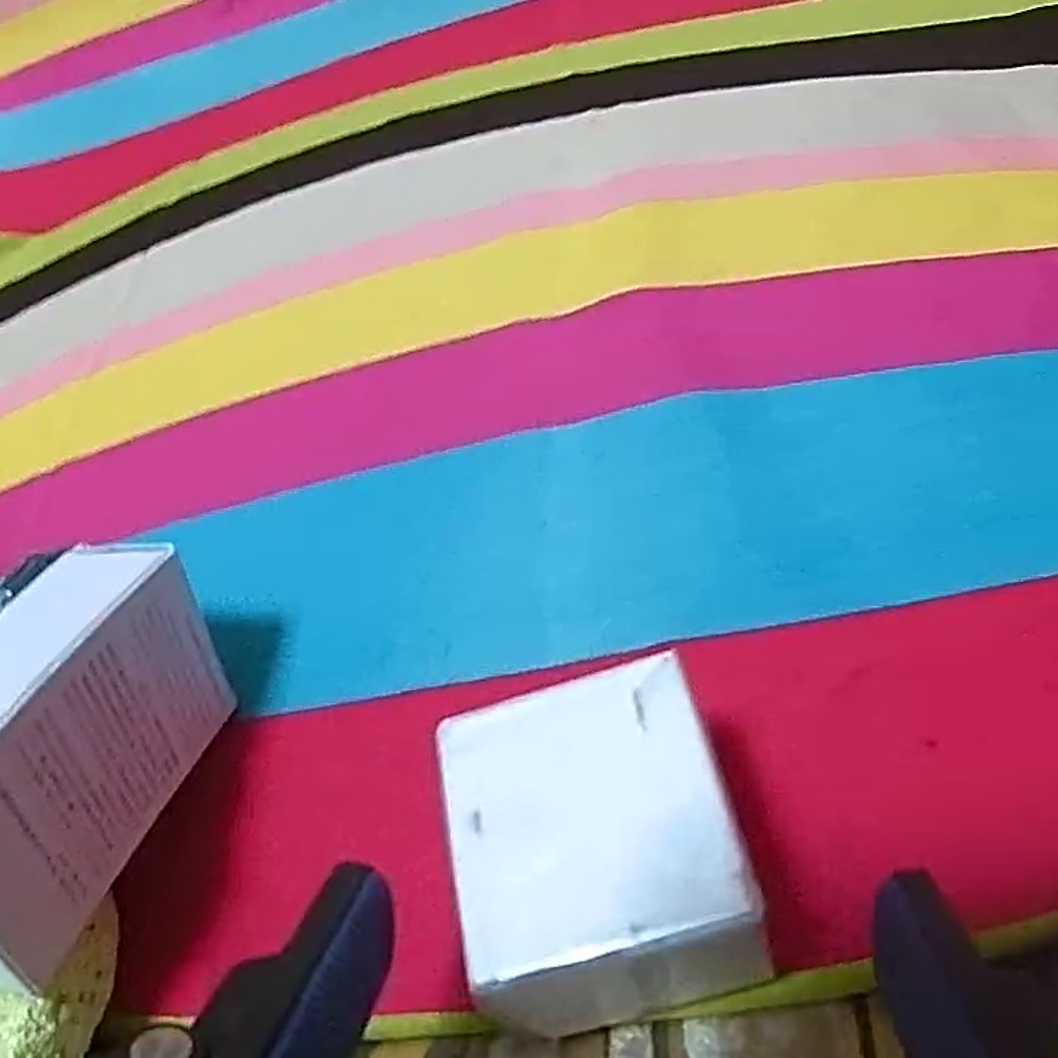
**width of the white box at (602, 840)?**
around 4.3 cm

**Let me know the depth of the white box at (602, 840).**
around 12.8 cm

